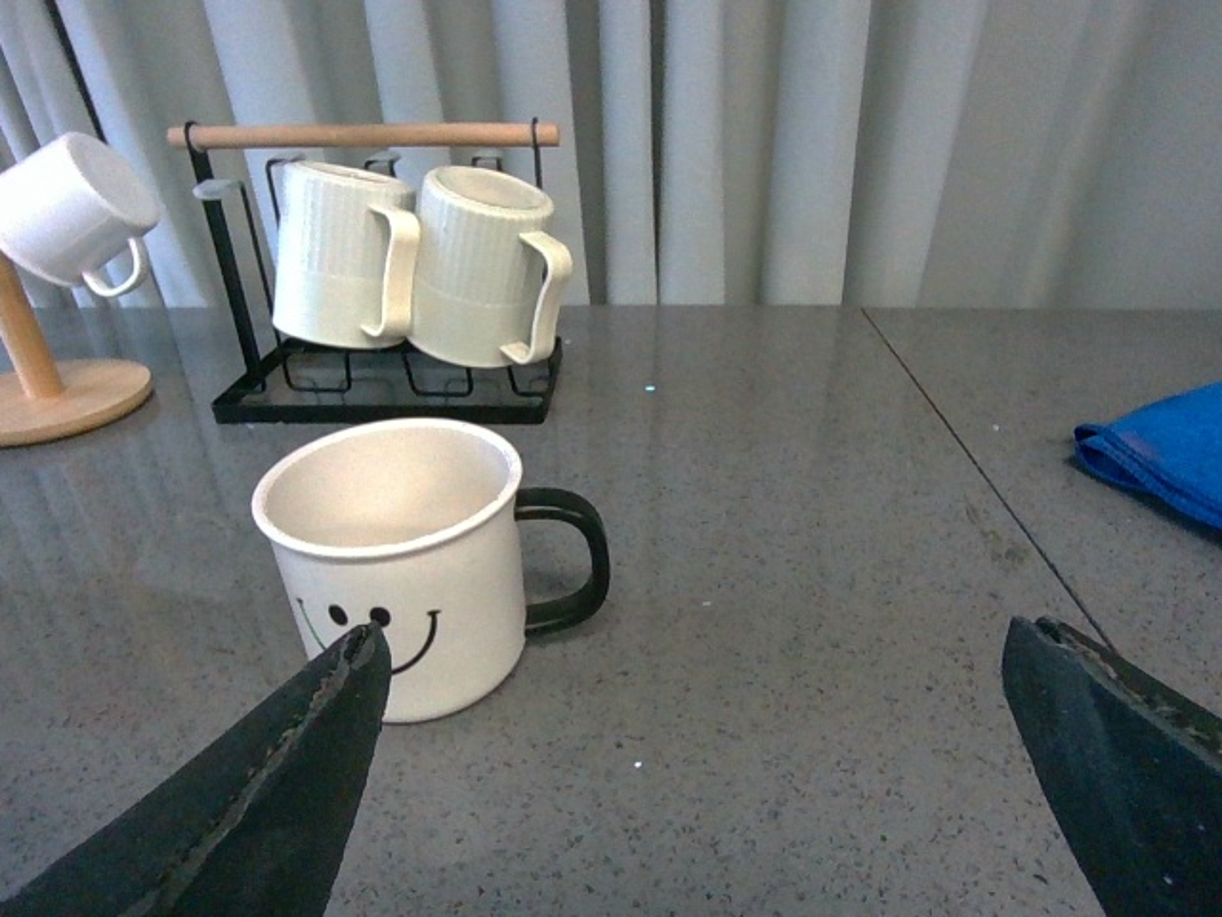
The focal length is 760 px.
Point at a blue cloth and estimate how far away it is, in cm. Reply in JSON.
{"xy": [1159, 449], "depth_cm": 41.4}
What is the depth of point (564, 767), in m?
0.274
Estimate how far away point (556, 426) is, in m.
0.510
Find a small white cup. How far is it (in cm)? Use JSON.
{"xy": [79, 205], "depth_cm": 44.9}
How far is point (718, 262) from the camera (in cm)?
71.8
